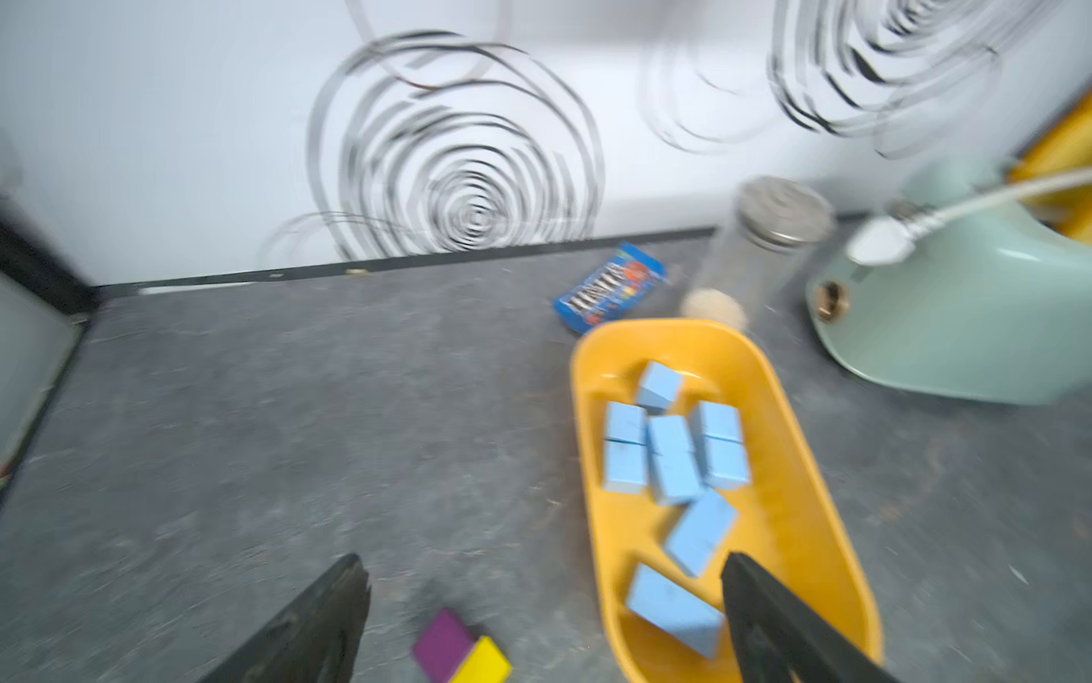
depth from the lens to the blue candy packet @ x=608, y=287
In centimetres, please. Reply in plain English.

From the lens, the blue candy packet @ x=608, y=287 is about 42.2 centimetres away.

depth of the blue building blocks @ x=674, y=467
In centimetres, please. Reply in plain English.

From the lens, the blue building blocks @ x=674, y=467 is about 29.8 centimetres away.

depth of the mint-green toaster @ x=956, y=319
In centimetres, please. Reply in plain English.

From the lens, the mint-green toaster @ x=956, y=319 is about 30.0 centimetres away.

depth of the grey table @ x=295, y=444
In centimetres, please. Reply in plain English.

From the lens, the grey table @ x=295, y=444 is about 32.4 centimetres away.

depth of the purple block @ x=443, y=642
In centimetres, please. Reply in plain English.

From the lens, the purple block @ x=443, y=642 is about 23.7 centimetres away.

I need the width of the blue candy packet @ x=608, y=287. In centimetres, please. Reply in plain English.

To fit around the blue candy packet @ x=608, y=287, the fingers should spread 5.8 centimetres.

